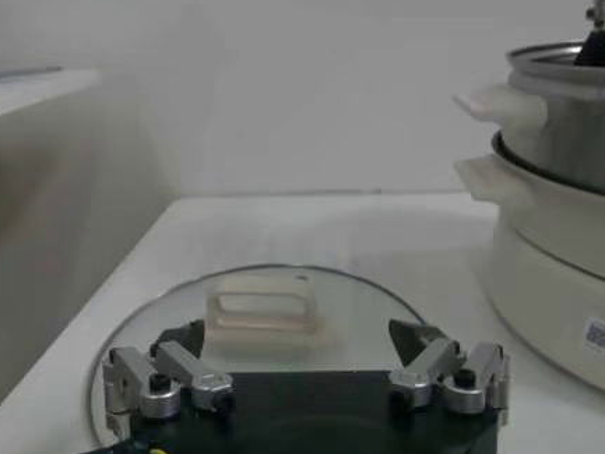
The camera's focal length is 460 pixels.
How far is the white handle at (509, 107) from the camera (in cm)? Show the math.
True size ≈ 5.8 cm
Opposite edges: (469, 95), (545, 119)
Size in pixels = √((545 − 469)² + (119 − 95)²) = 80 px
Distance from the camera = focal length × true size / size in pixels = 460 × 5.8 / 80 = 33.4 cm
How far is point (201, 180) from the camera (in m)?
0.726
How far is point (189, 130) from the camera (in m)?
0.696
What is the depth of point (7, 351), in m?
0.909
